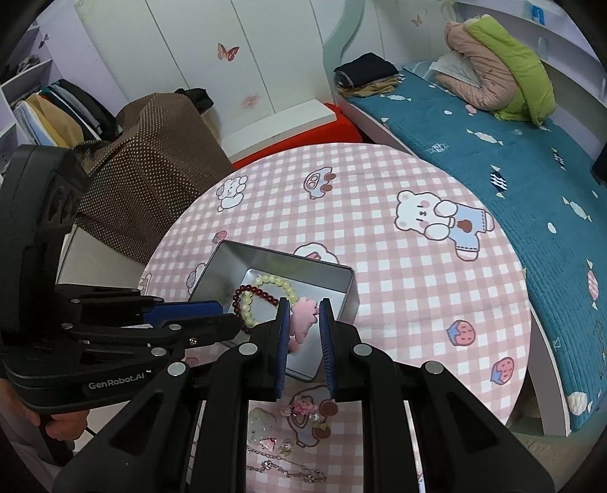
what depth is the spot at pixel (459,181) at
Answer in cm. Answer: Somewhere near 59.7 centimetres.
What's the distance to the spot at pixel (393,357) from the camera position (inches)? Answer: It's roughly 7.4 inches from the lens.
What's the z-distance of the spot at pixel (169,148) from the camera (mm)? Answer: It's about 619 millimetres away.
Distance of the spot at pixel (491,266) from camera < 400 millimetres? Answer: Yes
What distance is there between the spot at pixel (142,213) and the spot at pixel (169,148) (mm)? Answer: Looks like 241 millimetres.
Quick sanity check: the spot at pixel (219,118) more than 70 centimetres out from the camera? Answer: Yes
